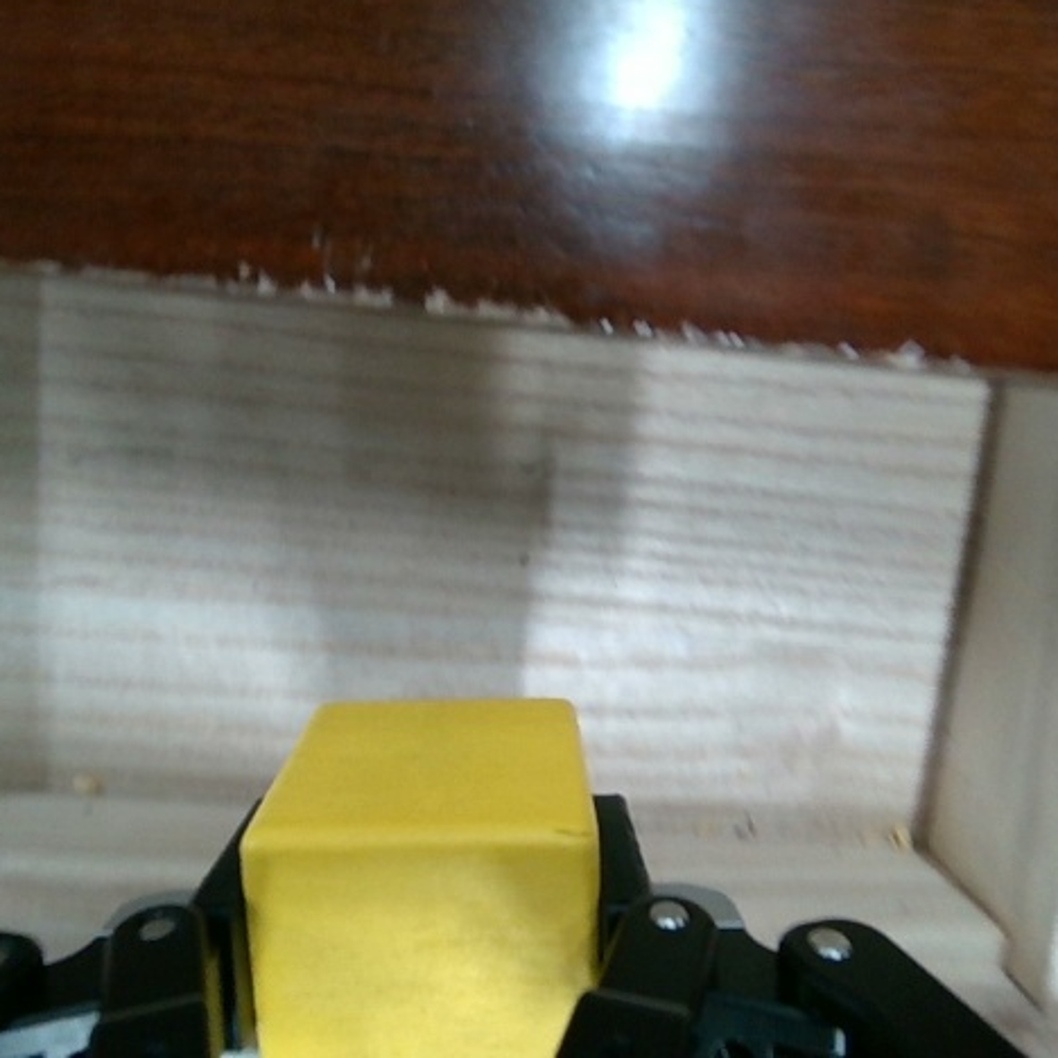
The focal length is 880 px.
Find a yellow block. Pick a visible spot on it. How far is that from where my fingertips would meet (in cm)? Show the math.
Where the fingertips would meet: pixel (438, 837), depth ≈ 16.4 cm
Yellow block: pixel (417, 853), depth ≈ 12.2 cm
Ahead = object depth - fingertip depth = 12.2 - 16.4 = -4.2 cm
Right of the fingertips ≈ 0.0 cm
Down from the fingertips ≈ -1.3 cm
Total distance = √(ahead² + right² + down²) = √((-4.2)² + 0.0² + (-1.3)²) = 4.4 cm
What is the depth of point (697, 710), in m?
0.219
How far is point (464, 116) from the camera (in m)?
0.120
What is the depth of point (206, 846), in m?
0.205
